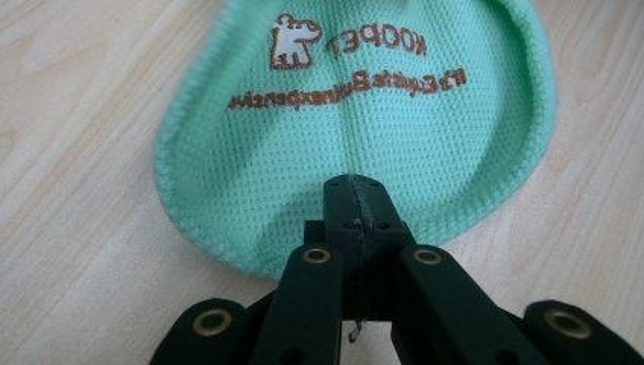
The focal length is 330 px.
**how far away is the green knit cloth seen at (357, 98) from the camera in this shot
Use millimetres.**
120 millimeters

**Depth comparison between the spot at pixel (360, 272) and the spot at pixel (108, 134): which is farther?**
the spot at pixel (108, 134)

**Order the spot at pixel (201, 131) and the spot at pixel (480, 195) by distance to the camera: which is closest?**
the spot at pixel (201, 131)

